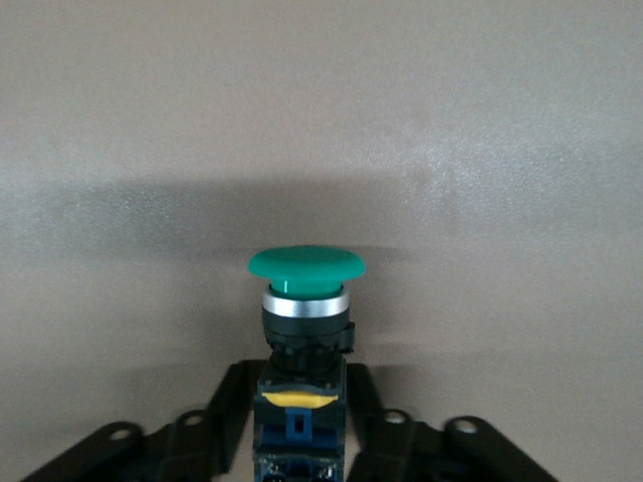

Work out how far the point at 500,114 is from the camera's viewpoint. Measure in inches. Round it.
6 inches
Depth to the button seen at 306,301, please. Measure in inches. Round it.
5 inches
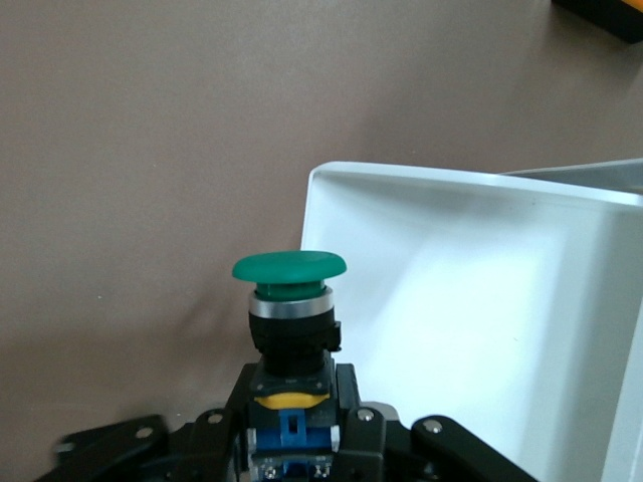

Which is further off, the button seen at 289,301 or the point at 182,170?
the point at 182,170
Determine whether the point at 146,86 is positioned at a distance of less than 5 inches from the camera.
no
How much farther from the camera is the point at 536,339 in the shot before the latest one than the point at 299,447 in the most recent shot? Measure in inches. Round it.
1 inch
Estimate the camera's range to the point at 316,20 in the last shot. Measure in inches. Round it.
11 inches
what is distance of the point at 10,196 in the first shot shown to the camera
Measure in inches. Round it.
6 inches
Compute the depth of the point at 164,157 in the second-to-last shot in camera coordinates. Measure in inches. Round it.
6 inches
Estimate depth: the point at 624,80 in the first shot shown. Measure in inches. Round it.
5 inches
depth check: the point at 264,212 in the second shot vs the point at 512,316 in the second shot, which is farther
the point at 264,212 in the second shot
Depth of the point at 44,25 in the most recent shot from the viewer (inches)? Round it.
10 inches
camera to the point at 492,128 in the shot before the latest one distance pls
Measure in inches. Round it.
6 inches
